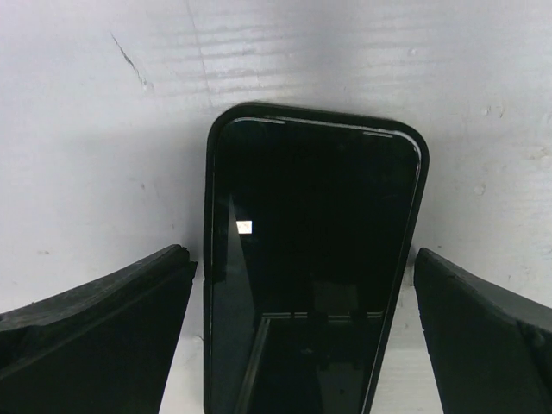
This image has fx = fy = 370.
The phone at (316, 172) lies at roughly 0.128 m from the camera.
The side-to-side move that centers the gripper on the phone at (316, 172) is 0.006 m to the right.
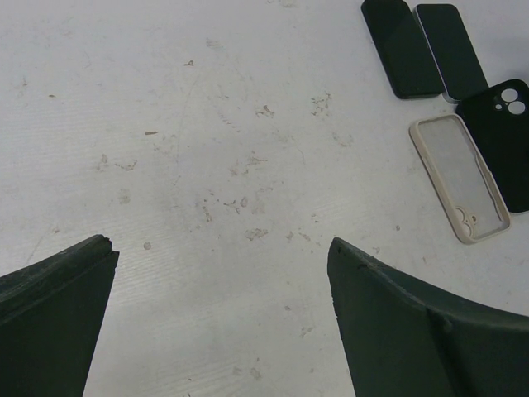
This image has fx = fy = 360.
The dark phone at (398, 40) lies at roughly 0.448 m from the camera.
The side-to-side move that centers the gripper on the dark phone at (398, 40) is 0.214 m to the right.
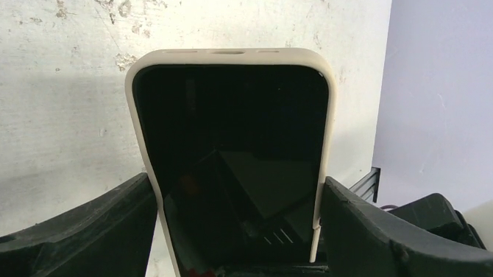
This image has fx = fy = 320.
The phone case at (303, 57) lies at roughly 0.103 m from the camera.
The side-to-side move that centers the gripper on the phone case at (303, 57) is 0.023 m to the right.
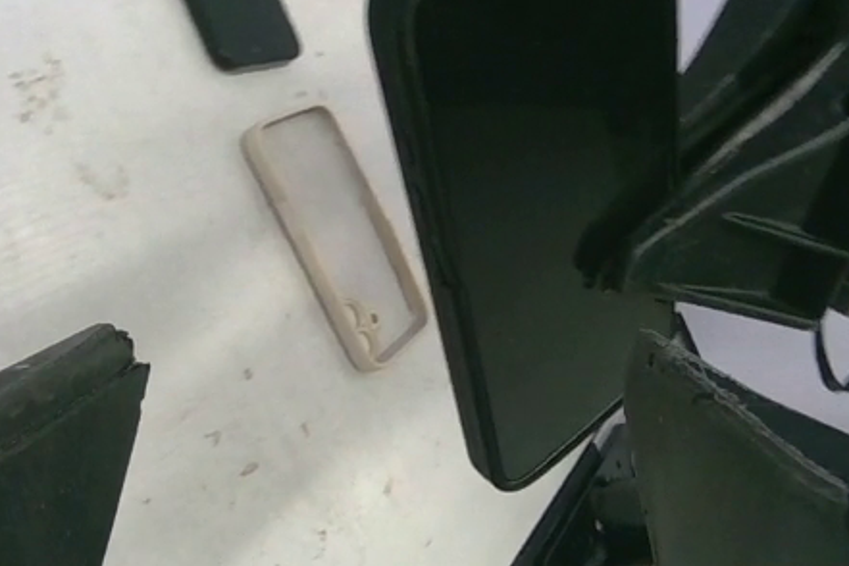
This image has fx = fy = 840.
The beige phone case at (297, 151) lies at roughly 0.478 m from the camera.
The side-to-side move that centers the gripper on the beige phone case at (297, 151) is 0.059 m to the left.
